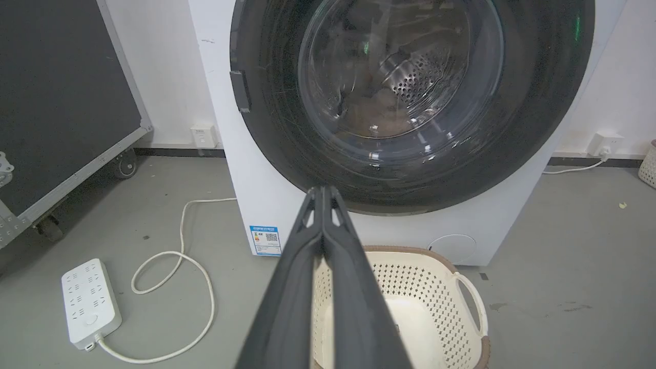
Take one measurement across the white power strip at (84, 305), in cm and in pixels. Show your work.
Real size ≈ 11.3 cm
Edges: (65, 312), (114, 297)
Size in pixels = √((114 − 65)² + (312 − 297)²) = 51 px
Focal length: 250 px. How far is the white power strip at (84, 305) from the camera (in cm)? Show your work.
Depth = focal length × real size / size in pixels = 250 × 11.3 / 51 = 55.4 cm
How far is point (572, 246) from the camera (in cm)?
70.5
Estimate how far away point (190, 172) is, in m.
1.07
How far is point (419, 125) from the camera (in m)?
0.46
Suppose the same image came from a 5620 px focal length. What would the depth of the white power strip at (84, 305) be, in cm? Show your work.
Depth = focal length × real size / size in pixels = 5620 × 11.3 / 51 = 1245.2 cm
